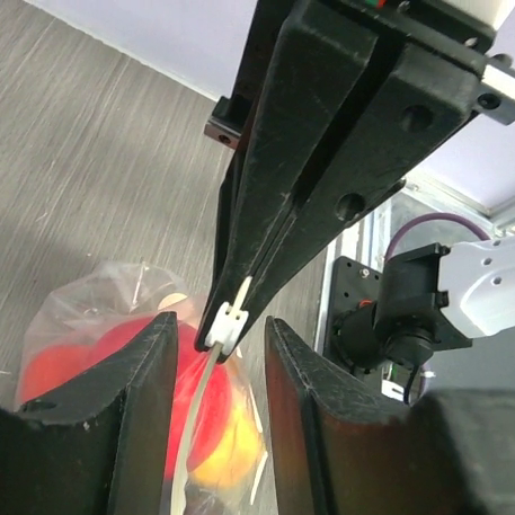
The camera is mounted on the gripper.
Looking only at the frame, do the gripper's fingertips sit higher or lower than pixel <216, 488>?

Higher.

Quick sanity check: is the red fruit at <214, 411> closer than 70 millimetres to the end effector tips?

No.

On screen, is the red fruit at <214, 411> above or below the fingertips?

Below.

